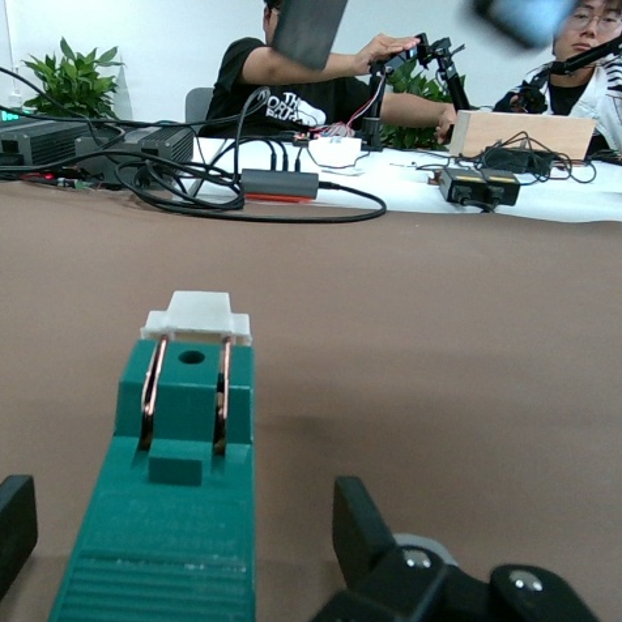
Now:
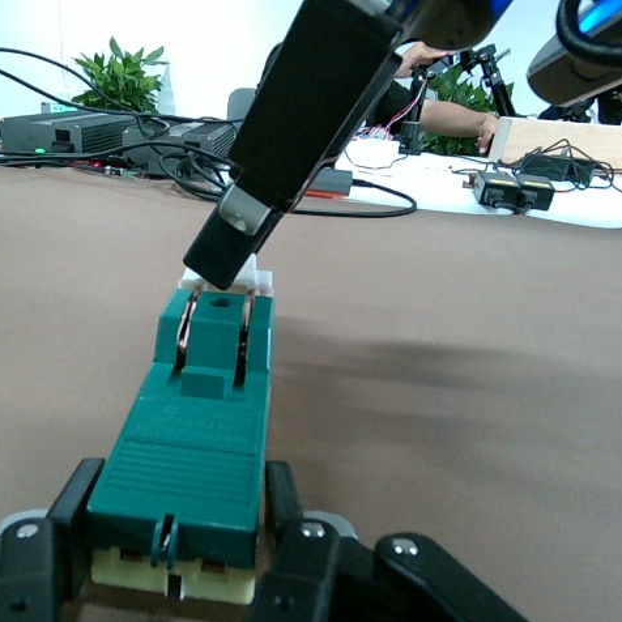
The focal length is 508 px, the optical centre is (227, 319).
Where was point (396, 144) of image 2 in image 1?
[358, 141]
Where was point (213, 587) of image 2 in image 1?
out of view
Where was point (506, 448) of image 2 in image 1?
[519, 499]
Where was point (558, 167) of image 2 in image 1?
[519, 160]
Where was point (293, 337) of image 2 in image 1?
[270, 378]
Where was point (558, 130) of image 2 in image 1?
[515, 122]
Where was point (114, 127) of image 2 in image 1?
[66, 135]
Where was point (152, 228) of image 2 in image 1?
[110, 247]
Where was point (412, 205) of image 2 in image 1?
[381, 207]
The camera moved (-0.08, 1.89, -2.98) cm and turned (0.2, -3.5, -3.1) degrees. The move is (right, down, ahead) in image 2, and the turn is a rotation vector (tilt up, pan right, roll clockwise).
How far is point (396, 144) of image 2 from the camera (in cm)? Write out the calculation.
Match in image 1: (358, 141)
Lens distortion: small
Corrected for the turn = (358, 141) rotated by (-0.2, 3.5, 3.1) degrees = (401, 148)
Shift in x = 401 - 396 = 5 px, too small to triangulate
Depth by eye ≈ 100.6 cm
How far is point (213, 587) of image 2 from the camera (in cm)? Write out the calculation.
Match in image 1: out of view, so can't triangulate
Depth by eye ≈ 12.9 cm
